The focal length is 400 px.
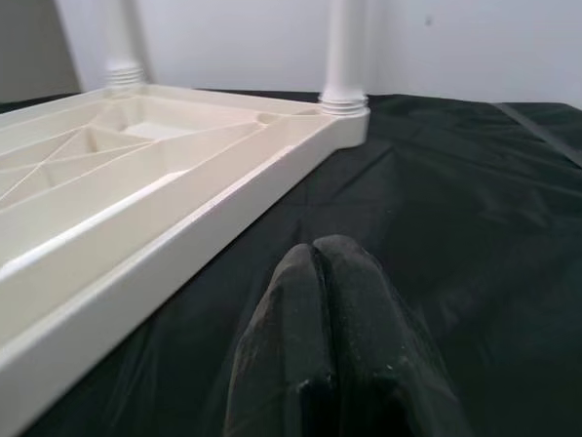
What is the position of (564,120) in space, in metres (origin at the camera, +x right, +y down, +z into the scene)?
(0.312, -0.112, 0.453)

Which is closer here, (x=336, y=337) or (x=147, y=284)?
(x=336, y=337)

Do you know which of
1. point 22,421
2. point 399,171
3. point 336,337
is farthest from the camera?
point 399,171

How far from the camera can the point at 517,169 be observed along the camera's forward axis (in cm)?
34.7

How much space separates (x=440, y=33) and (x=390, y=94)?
0.10 m

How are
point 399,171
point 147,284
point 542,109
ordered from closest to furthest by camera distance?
1. point 147,284
2. point 399,171
3. point 542,109

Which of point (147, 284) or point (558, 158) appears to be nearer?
point (147, 284)

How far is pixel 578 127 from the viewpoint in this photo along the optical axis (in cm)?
43.4

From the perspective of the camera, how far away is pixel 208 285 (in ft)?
0.70

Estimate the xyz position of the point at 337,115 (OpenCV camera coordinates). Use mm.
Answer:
(43, -95, 365)

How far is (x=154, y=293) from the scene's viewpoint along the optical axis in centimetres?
19.5

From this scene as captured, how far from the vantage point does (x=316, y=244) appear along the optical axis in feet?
0.29

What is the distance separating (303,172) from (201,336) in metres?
0.17

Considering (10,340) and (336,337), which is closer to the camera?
(336,337)

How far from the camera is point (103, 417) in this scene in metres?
0.15

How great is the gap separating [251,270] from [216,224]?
0.03m

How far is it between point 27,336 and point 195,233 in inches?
3.58

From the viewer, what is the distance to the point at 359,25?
1.171 ft

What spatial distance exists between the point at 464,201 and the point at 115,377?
0.847 ft

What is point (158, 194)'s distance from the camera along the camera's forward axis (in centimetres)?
21.7

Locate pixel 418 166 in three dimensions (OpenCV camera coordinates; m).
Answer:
(0.112, -0.046, 0.348)

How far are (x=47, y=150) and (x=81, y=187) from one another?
111 millimetres

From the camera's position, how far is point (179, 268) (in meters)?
0.21
